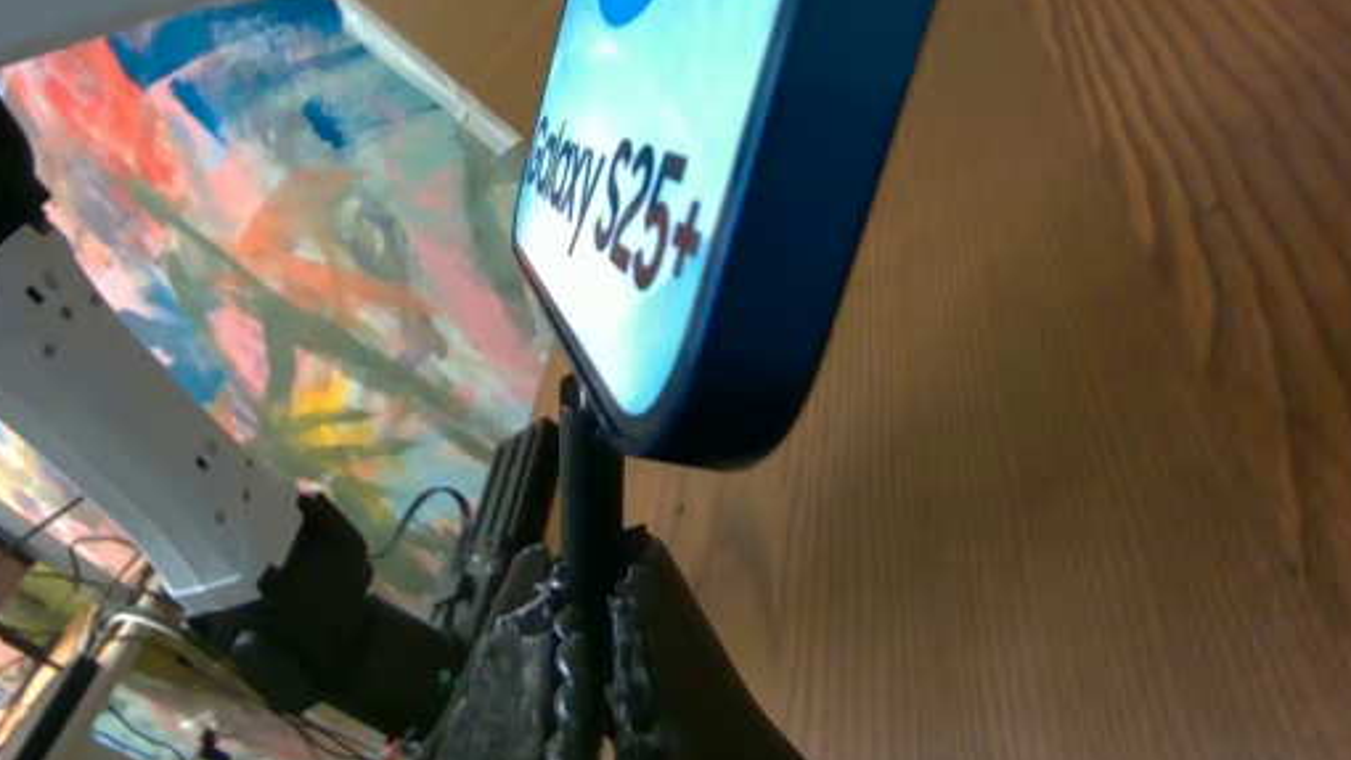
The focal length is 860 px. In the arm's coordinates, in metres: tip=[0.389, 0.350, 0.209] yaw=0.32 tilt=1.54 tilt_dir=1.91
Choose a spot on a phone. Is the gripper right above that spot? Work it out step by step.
Phone: pixel (748, 112)
Where the gripper would land: below the picture
Error right in the picture ≈ 0.051 m
Error up in the picture ≈ -0.026 m (as if seen from straight overhead; perspective puts the point's pixel above the landing spot)
Picture right, in the arm's axes = (cos(yaw), sin(yaw)) = (cos(0.32), sin(0.32)) = (0.949, 0.315)
Picture up, in the arm's axes = (-sin(yaw), cos(yaw)) = (-0.315, 0.949)
Move = error right * picture right + error up * picture up = 0.051 * (0.949, 0.315) + (-0.026) * (-0.315, 0.949) = (0.057, -0.009) m
New position = tip + move = (0.389, 0.350) + (0.057, -0.009) = (0.446, 0.341) m
Distance to move = sqrt(0.057^2 + (-0.009)^2) = 0.058 m
Lined up (within 0.02 m)? 0.058 >= 0.02, so no
